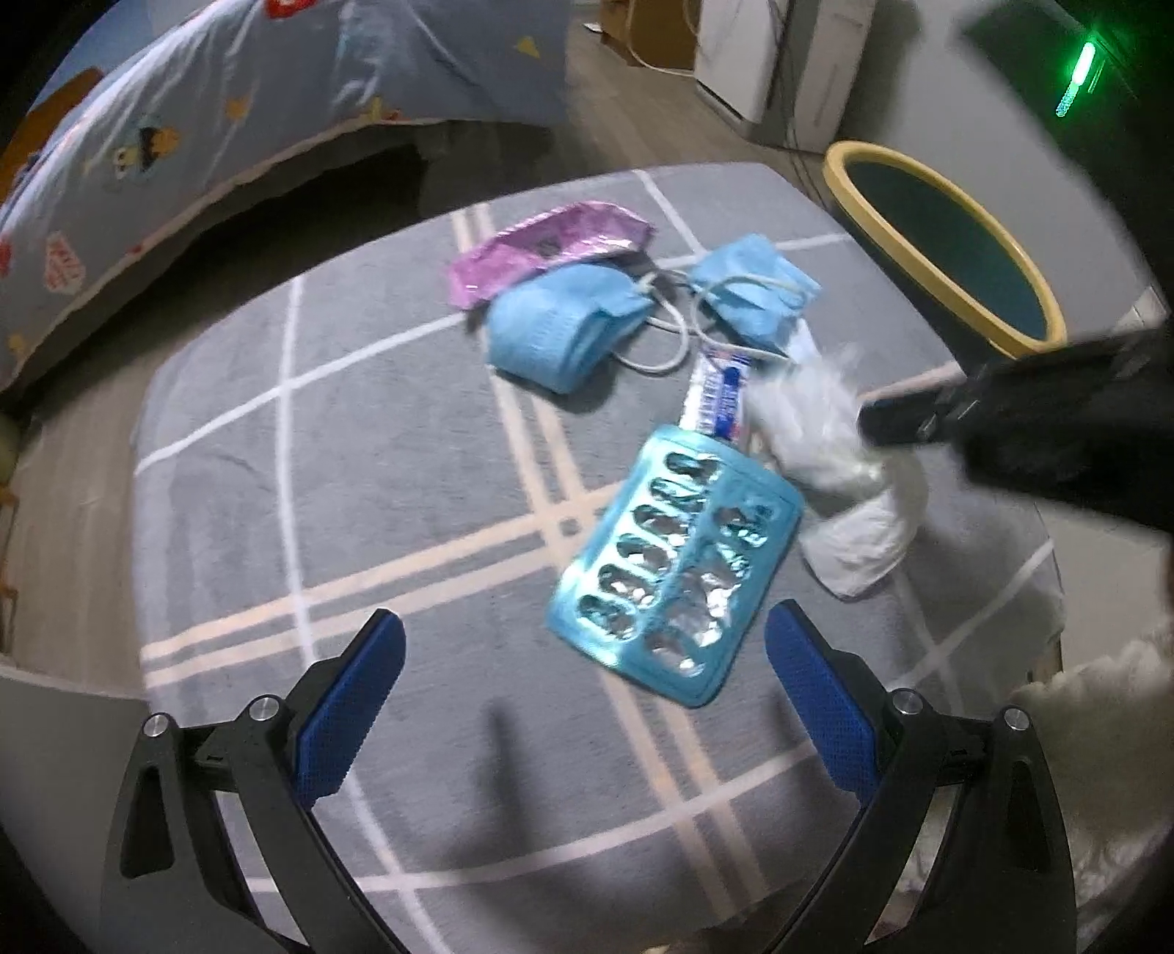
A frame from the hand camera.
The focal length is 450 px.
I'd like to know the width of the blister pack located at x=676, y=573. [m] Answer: 0.071 meters
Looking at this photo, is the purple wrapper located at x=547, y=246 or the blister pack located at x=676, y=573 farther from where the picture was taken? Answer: the purple wrapper
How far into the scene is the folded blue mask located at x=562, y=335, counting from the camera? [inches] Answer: 7.2 inches
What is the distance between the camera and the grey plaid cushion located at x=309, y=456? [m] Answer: 0.191 meters
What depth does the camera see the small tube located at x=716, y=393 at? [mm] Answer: 192 millimeters
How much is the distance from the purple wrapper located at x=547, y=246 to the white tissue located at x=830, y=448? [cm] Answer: 17.1 centimeters
